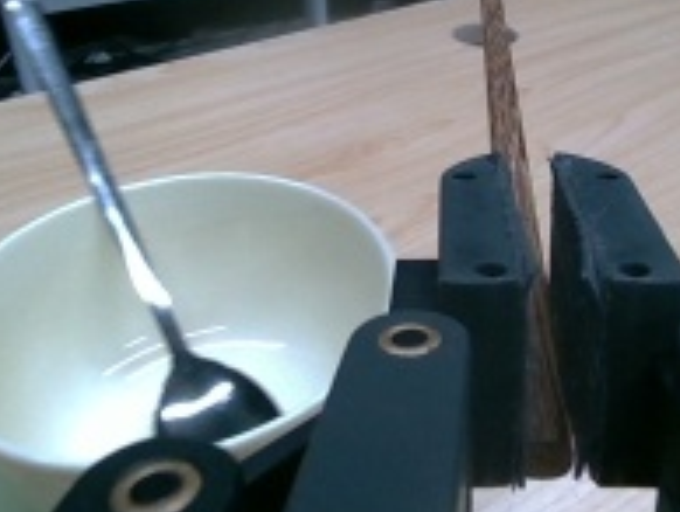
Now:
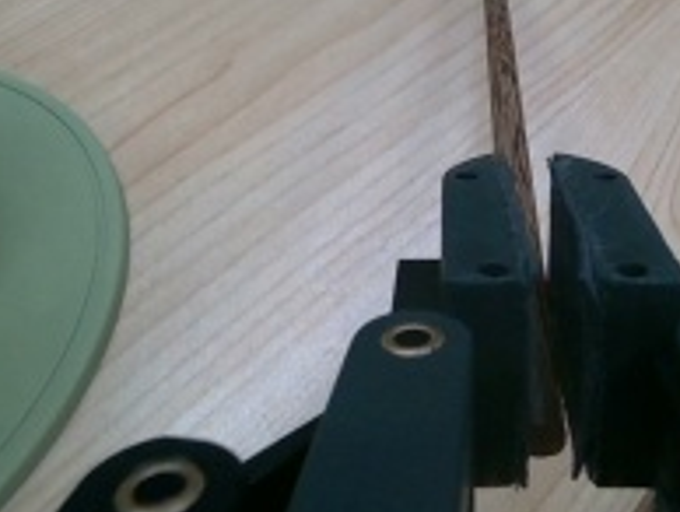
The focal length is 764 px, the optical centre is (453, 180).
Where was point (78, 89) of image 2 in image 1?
hidden
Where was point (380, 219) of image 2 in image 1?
hidden
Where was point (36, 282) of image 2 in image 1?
hidden
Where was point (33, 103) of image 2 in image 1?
hidden
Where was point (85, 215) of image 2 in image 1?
hidden
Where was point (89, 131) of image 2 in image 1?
hidden
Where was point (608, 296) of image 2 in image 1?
on the gripper
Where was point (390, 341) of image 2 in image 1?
on the gripper
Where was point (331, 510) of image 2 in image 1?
on the gripper
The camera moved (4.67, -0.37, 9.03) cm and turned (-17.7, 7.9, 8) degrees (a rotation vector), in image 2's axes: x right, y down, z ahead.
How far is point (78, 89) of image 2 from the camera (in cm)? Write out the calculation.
Same point in image 1: hidden, so can't triangulate
Depth: about 20.9 cm
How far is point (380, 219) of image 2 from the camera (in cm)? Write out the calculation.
Same point in image 1: hidden, so can't triangulate
Depth: about 18.2 cm
